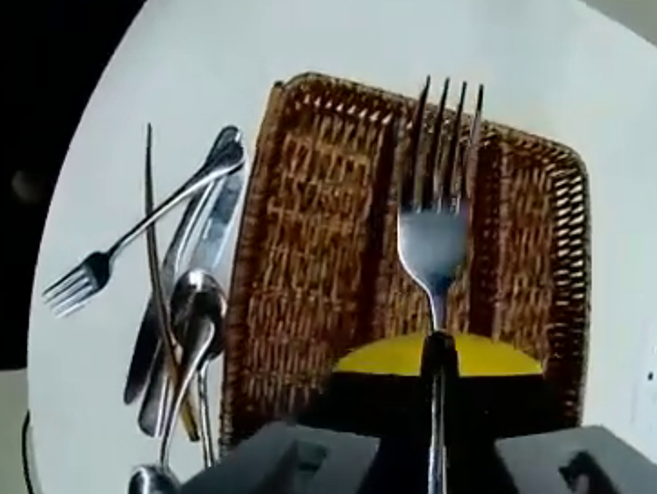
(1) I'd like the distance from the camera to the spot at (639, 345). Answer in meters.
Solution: 0.302
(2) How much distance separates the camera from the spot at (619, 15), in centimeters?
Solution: 152.6
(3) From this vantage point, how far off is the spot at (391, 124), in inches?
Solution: 11.1
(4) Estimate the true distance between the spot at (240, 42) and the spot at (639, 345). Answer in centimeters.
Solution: 49.9
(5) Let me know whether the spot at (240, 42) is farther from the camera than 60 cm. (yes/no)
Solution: no
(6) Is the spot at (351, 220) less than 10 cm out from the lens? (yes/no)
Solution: no
